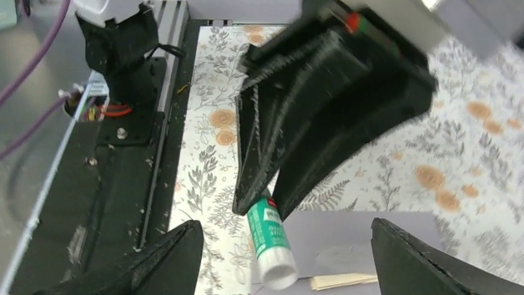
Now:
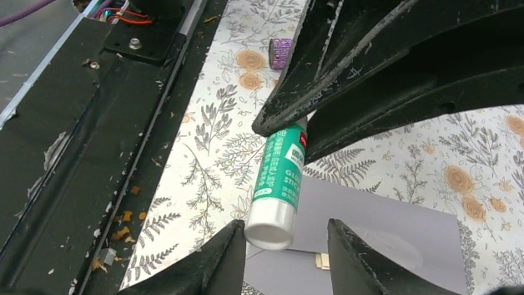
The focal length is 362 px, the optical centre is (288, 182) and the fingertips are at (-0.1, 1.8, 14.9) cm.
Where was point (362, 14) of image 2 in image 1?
[275, 102]
